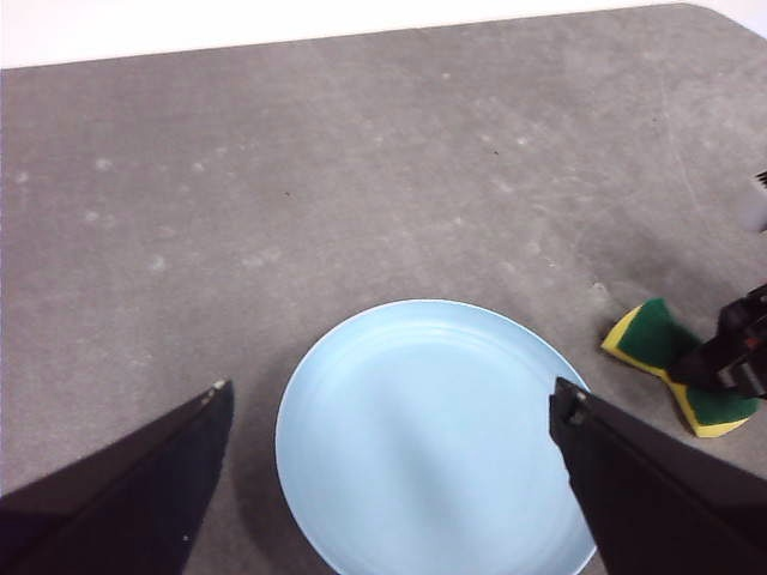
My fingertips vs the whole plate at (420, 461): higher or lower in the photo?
higher

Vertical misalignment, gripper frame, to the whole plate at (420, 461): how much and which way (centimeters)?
down 14.4 centimeters

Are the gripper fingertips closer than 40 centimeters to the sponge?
yes

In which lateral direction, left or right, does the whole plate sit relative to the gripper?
right

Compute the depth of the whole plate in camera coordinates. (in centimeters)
33.3 centimeters

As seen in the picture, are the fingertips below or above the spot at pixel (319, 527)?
above

